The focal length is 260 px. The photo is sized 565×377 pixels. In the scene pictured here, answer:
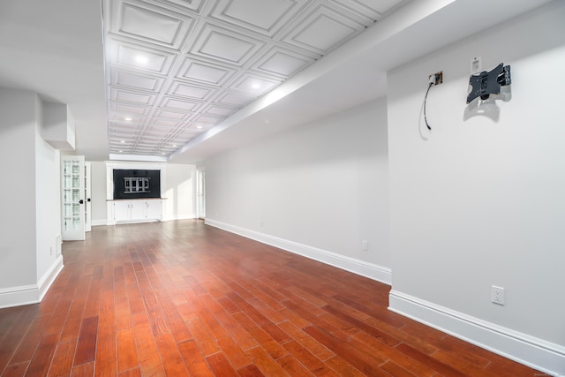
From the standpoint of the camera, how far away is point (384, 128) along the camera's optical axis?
3.31m

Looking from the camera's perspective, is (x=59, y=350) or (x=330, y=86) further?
(x=330, y=86)

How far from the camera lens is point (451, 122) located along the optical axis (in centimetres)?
214

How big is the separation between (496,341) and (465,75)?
6.46ft

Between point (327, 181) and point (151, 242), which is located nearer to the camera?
point (327, 181)

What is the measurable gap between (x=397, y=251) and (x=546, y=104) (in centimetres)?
154

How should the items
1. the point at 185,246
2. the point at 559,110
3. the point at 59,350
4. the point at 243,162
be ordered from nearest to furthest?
the point at 559,110, the point at 59,350, the point at 185,246, the point at 243,162

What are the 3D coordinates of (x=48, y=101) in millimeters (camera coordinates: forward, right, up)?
(3162, -2800, 1038)

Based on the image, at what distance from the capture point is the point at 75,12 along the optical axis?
5.38 ft

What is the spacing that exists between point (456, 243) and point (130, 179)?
425 inches

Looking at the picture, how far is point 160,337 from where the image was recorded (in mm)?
2088

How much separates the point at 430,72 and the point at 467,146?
0.73 metres

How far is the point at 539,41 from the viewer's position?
1.70m

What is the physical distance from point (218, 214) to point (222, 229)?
700 mm

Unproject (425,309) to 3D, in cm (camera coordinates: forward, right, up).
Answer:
(228, 124, -104)

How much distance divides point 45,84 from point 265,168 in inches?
148

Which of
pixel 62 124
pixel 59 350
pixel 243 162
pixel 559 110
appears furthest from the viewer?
pixel 243 162

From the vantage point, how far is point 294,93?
3.16m

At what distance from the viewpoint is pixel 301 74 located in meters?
2.99

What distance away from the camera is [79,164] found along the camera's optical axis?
6.34 metres

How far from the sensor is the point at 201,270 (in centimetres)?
381

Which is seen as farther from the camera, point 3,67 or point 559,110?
point 3,67

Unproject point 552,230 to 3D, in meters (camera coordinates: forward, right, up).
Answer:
(1.65, 1.69, -0.27)
